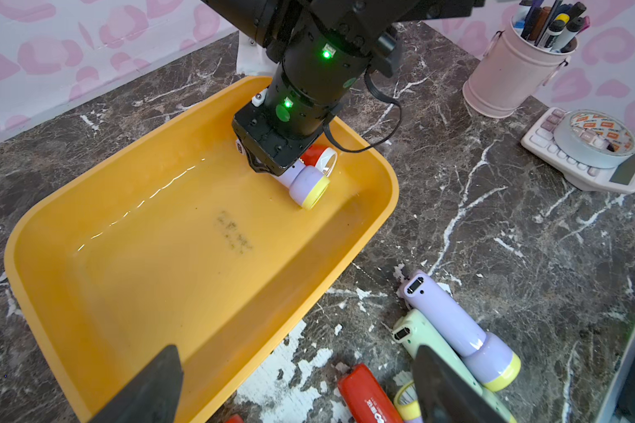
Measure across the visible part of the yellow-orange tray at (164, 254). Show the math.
Real size ~ 25.0 cm
Edges: (100, 162), (283, 338)
Size in pixels = sqrt((283 - 100)**2 + (338 - 162)**2) = 254 px
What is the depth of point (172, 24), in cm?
47.9
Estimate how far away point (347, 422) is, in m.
0.275
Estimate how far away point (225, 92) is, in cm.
35.4
